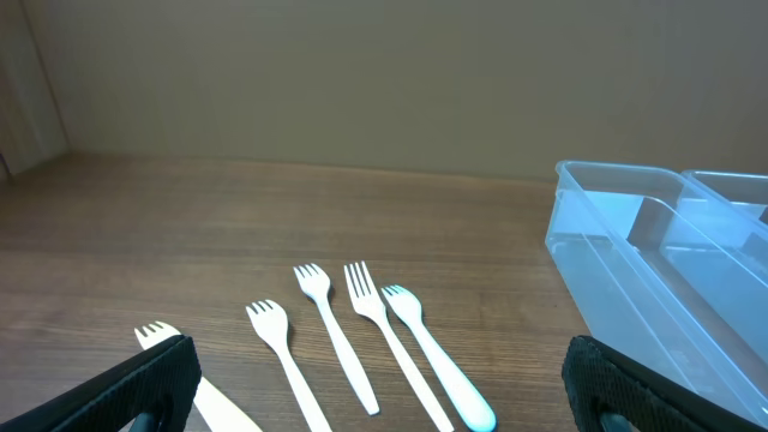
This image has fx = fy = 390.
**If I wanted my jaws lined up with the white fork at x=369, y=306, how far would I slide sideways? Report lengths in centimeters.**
1.4 centimeters to the left

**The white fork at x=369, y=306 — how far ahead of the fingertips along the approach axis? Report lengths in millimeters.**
Approximately 206 millimeters

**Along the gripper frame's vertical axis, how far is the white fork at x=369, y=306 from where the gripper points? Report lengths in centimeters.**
15.2 centimeters down

